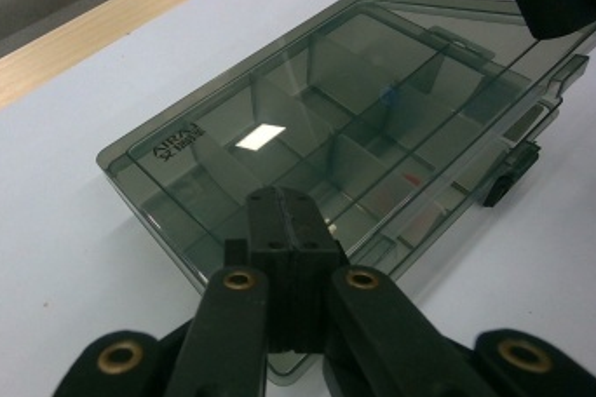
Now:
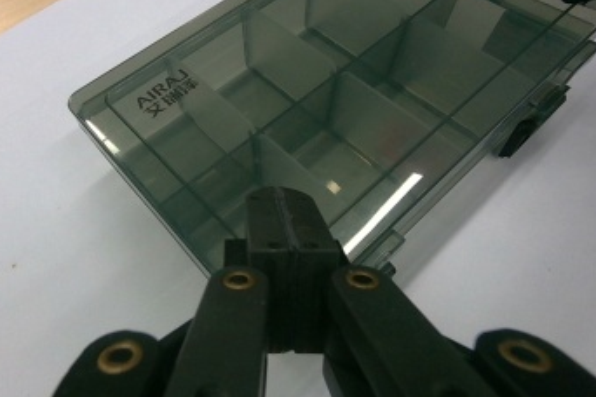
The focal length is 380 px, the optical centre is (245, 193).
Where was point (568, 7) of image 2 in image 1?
[538, 80]
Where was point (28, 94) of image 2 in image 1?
[57, 145]
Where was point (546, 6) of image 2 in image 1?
[518, 75]
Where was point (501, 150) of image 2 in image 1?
[484, 200]
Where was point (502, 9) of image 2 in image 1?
[481, 75]
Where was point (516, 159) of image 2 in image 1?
[499, 209]
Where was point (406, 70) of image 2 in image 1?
[398, 128]
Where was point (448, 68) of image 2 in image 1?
[434, 128]
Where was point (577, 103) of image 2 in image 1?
[551, 161]
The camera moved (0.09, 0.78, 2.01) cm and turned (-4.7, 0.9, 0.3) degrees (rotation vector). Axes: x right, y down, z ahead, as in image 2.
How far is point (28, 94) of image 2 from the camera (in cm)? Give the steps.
Match in image 1: (57, 145)
Lens distortion: small
Without the rotation = (57, 145) rotated by (4.7, -0.9, -0.3) degrees = (46, 113)
Parallax in y = 113 - 94 = 19 px
Pixels from centre = 113 - 193 = -80 px
Depth = (focal length * move down - pixels from centre * move ahead) / parallax = (380 * 0.78 - (-80) * 2.01) / 19 = (296.4 - (-160.8)) / 19 = 457.2 / 19 = 24.1 cm
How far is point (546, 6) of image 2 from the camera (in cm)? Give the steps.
Match in image 1: (518, 75)
Lens distortion: small
Without the rotation = (518, 75) rotated by (4.7, -0.9, -0.3) degrees = (516, 40)
Parallax in y = 40 - 6 = 34 px
Pixels from centre = 40 - 193 = -153 px
Depth = (focal length * move down - pixels from centre * move ahead) / parallax = (380 * 0.78 - (-153) * 2.01) / 34 = (296.4 - (-307.53)) / 34 = 603.93 / 34 = 17.8 cm
